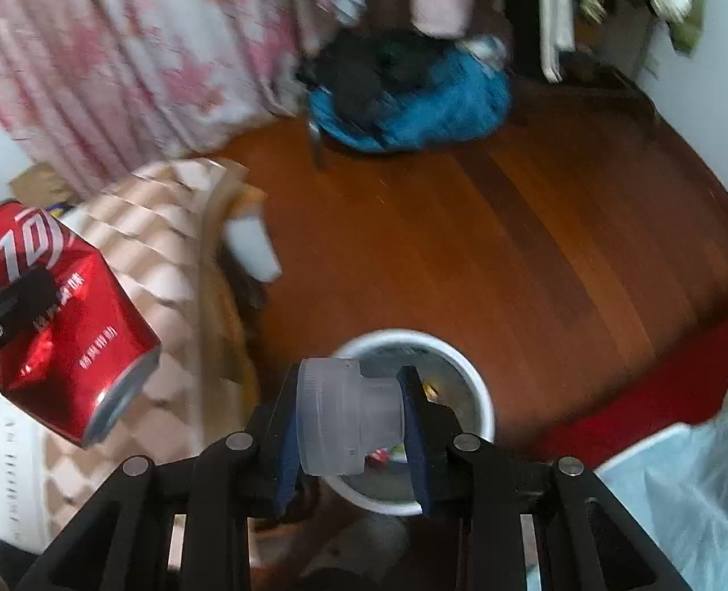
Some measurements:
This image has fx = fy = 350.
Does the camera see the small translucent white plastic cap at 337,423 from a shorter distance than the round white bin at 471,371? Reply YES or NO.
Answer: YES
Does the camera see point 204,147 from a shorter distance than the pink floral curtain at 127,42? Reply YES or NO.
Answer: NO
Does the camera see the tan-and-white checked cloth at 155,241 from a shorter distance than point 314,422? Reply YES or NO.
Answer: NO
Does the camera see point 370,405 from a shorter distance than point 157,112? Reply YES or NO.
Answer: YES
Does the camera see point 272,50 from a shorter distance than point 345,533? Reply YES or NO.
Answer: NO
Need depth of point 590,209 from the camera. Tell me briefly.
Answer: 86.9 cm or so.
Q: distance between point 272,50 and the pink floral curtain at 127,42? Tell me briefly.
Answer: About 47.5 cm.
